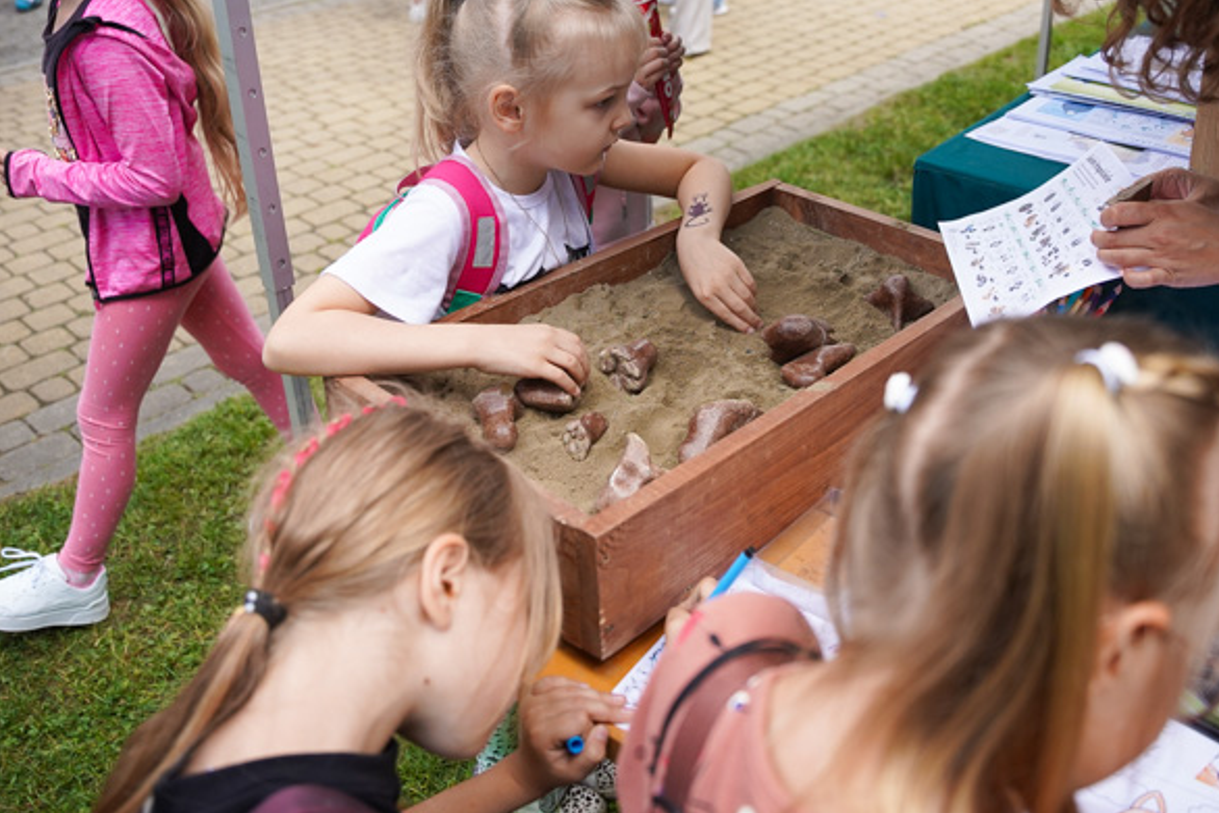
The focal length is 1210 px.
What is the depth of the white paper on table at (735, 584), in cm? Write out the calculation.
Edges: (611, 688), (836, 632)
Physical size ≈ 30.0 cm
Apparent size = √((836 − 611)² + (688 − 632)²) = 232 px
Distance = focal length × physical size ÷ apparent size = 1210 × 30.0 ÷ 232 = 156.5 cm
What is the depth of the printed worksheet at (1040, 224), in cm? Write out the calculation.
Edges: (953, 275), (1139, 178)
Physical size ≈ 34.3 cm
Apparent size = √((1139 − 953)² + (275 − 178)²) = 210 px
Distance = focal length × physical size ÷ apparent size = 1210 × 34.3 ÷ 210 = 197.6 cm
